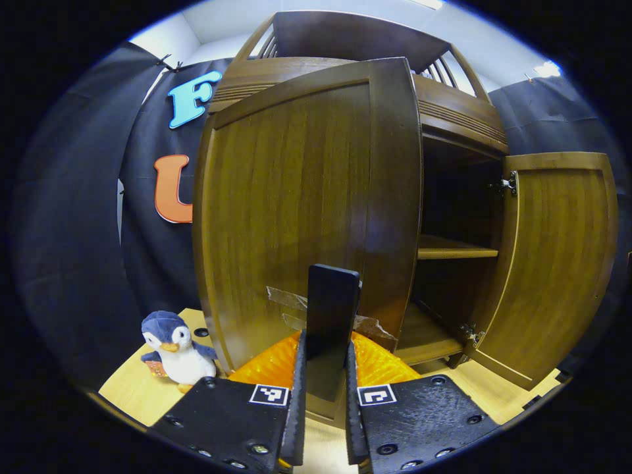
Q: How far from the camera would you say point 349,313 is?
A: 10.1 centimeters.
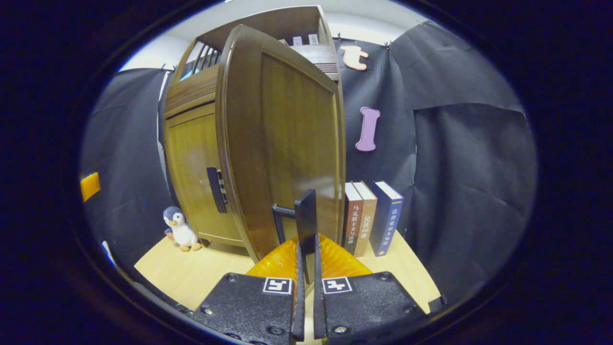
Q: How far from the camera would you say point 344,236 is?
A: 45.4 centimeters.
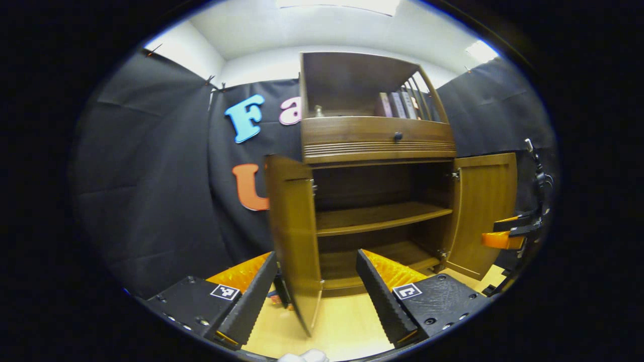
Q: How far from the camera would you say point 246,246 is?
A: 82.4 centimeters.
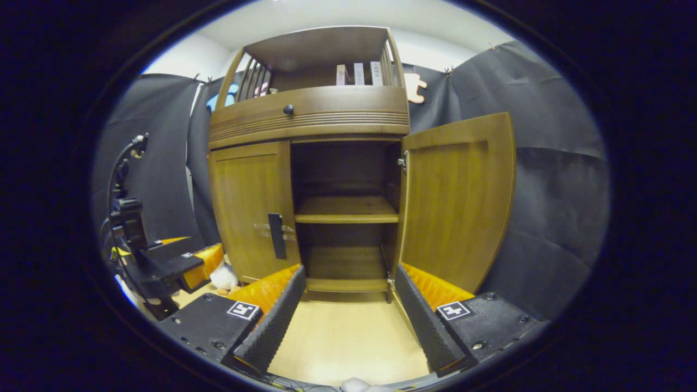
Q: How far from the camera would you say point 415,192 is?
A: 33.8 centimeters.
